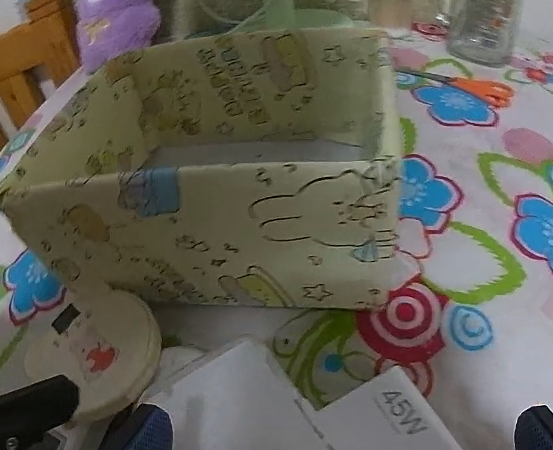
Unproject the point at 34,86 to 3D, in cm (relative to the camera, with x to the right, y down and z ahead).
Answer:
(-47.0, -27.9, 66.4)

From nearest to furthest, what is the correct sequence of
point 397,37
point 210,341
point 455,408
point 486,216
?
1. point 455,408
2. point 210,341
3. point 486,216
4. point 397,37

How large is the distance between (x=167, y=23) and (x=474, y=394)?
0.634 m

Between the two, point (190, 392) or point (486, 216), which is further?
point (486, 216)

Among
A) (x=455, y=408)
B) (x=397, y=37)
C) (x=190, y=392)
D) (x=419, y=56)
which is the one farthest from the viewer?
(x=397, y=37)

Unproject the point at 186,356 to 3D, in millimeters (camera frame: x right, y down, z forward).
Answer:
(-45, 62, 190)

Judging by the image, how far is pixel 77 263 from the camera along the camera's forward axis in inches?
8.27

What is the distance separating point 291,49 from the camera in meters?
0.258

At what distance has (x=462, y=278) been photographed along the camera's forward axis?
0.710 feet

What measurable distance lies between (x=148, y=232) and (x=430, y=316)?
0.488 ft

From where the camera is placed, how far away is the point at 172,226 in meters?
0.174

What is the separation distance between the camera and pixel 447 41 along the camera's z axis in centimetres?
42.6

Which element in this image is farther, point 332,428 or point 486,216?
point 486,216

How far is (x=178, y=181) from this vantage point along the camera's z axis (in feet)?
0.511

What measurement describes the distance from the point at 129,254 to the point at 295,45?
6.57 inches

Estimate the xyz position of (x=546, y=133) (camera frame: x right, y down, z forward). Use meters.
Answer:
(0.234, -0.092, 0.305)

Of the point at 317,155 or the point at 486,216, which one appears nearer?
the point at 486,216

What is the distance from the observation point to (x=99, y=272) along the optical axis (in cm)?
21.4

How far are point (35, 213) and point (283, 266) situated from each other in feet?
0.412

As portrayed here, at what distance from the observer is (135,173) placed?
0.160 m

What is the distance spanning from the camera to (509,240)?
0.753 feet

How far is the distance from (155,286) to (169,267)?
0.084ft

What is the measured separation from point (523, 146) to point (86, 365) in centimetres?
34.5
